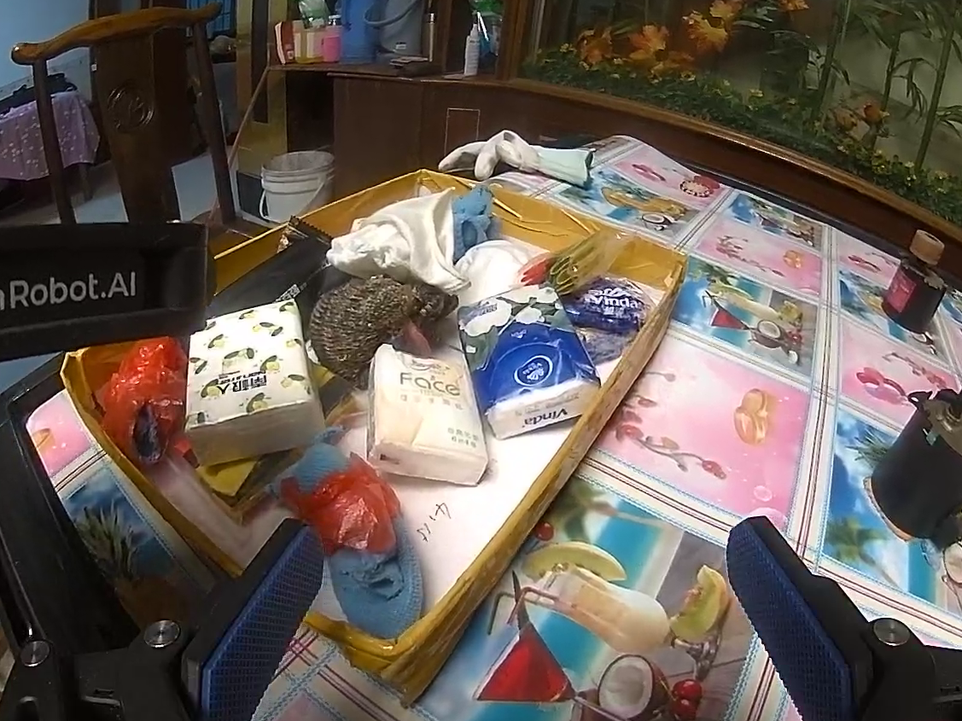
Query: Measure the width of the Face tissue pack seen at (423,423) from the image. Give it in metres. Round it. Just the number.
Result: 0.05
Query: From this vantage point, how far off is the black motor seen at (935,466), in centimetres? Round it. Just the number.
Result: 21
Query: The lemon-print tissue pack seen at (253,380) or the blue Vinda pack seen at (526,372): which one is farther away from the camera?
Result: blue Vinda pack
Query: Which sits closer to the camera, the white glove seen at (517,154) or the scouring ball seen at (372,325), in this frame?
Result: scouring ball
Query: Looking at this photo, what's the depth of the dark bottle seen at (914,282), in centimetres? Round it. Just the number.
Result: 40
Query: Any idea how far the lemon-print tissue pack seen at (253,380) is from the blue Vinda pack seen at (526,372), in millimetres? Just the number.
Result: 123
